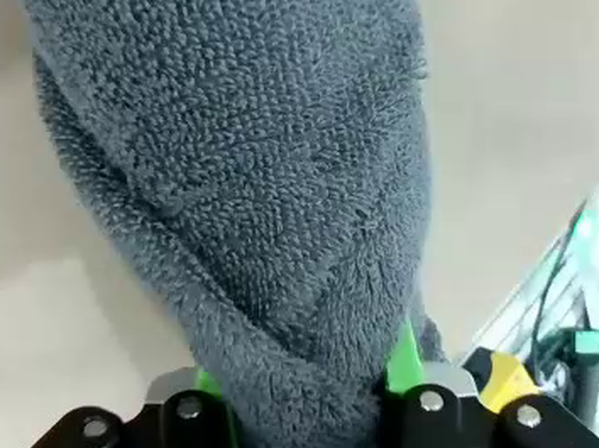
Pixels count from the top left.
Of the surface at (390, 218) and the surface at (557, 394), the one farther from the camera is the surface at (557, 394).
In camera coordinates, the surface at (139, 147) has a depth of 9.5 cm.
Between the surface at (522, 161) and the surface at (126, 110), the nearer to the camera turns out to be the surface at (126, 110).
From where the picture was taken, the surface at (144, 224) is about 10.2 cm away.
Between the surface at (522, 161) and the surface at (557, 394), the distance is 39.2 cm.
